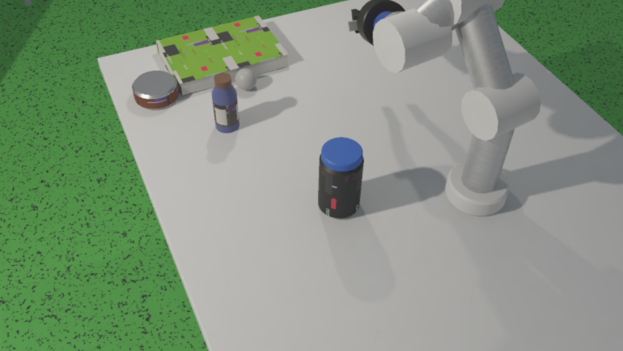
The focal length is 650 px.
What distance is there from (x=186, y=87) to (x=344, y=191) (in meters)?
0.44

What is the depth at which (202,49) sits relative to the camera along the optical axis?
4.417 feet

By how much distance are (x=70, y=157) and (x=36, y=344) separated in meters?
0.65

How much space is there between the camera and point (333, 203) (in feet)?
3.44

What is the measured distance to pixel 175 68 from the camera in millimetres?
1300

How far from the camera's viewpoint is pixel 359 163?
1004 millimetres

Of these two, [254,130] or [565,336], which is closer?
[565,336]

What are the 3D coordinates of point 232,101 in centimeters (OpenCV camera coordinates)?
(-14.1, -13.2, 117.2)

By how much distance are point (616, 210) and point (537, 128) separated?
0.731 ft

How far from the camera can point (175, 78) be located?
4.191ft

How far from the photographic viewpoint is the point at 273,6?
8.762 ft

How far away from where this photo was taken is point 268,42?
1.37 metres

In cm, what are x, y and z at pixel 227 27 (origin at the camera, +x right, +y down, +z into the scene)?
(-17.9, -31.5, 140.0)

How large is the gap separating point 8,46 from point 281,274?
1909 millimetres

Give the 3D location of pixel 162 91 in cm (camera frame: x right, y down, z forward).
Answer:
(-28.3, -15.9, 124.5)

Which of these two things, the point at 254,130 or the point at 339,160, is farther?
the point at 254,130

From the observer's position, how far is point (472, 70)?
957 millimetres

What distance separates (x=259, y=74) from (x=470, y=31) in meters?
0.53

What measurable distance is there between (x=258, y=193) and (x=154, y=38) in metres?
1.58

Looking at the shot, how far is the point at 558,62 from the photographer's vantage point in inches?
96.33
